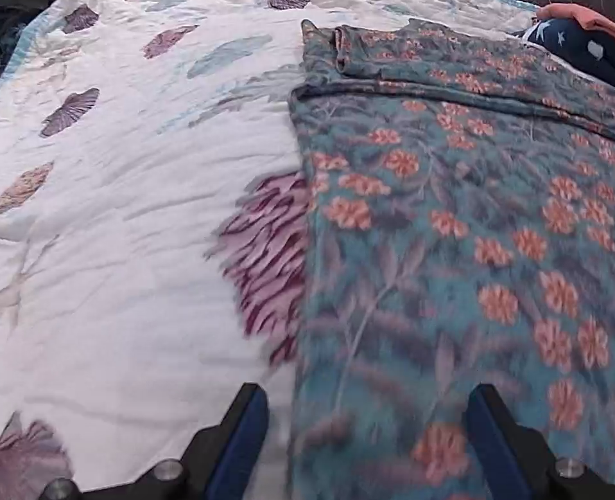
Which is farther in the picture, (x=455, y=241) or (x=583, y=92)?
(x=583, y=92)

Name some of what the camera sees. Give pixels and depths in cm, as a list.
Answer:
- teal floral garment (511, 286): 14.1 cm

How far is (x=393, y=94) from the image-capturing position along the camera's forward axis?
0.26 meters

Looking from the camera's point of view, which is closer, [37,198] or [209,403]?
[209,403]

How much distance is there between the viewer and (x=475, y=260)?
0.493ft

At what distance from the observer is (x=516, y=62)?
0.39 meters

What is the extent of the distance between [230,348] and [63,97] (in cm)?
64.5

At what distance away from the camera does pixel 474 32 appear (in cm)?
51.1

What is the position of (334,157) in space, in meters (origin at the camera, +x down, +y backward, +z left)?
(-0.047, -0.198, -0.013)

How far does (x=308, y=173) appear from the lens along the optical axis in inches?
7.51

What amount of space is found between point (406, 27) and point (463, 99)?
8.63 inches

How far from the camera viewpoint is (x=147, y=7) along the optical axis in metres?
0.80

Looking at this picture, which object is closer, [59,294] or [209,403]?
[209,403]

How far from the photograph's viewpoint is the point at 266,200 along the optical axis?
0.613 ft

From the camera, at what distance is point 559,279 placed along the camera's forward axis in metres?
0.14

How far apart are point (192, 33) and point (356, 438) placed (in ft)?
2.10

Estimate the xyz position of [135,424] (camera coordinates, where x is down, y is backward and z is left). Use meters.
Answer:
(0.059, -0.121, 0.063)

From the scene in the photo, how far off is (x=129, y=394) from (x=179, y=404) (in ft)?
0.08
